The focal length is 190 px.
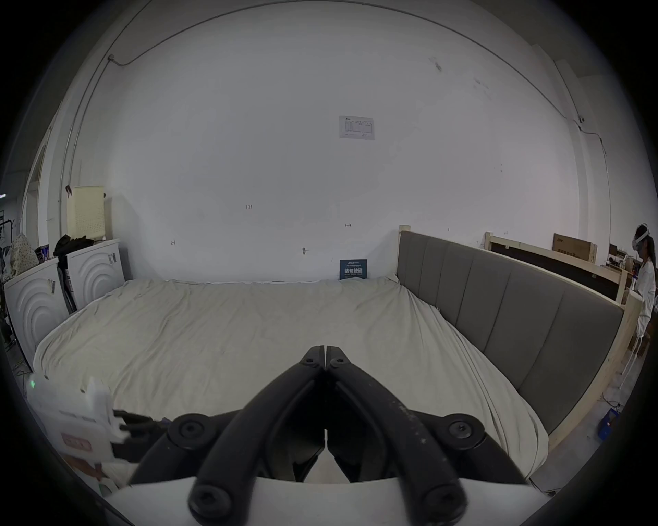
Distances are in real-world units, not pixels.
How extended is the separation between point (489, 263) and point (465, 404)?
1.234 ft

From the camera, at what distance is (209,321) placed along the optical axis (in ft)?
2.135

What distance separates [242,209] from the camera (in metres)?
1.105

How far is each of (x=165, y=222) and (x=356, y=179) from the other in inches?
53.89

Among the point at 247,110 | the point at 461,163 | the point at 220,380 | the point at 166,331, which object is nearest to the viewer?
the point at 220,380

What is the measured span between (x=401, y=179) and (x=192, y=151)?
143.0 centimetres

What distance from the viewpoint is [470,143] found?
107.3 cm

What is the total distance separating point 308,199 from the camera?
1127 millimetres

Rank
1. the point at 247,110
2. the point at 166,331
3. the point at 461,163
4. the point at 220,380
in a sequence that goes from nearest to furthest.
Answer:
1. the point at 220,380
2. the point at 166,331
3. the point at 247,110
4. the point at 461,163

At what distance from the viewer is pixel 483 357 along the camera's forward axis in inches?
15.14

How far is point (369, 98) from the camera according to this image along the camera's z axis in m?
0.977

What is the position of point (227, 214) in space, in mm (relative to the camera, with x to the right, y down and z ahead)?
(-647, -309, 1103)

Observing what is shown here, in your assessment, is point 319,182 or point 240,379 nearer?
point 240,379

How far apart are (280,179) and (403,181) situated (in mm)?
778

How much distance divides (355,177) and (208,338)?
1.120m

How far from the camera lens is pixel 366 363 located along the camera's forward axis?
47.9 centimetres

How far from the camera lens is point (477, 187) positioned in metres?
1.165

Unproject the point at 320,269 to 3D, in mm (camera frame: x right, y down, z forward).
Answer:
(-58, 39, 1238)

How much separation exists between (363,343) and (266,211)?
0.935 meters

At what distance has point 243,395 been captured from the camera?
0.362 metres

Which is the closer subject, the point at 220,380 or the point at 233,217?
the point at 220,380

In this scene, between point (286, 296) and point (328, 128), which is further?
point (328, 128)

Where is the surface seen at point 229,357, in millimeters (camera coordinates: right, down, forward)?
(-294, 276, 479)
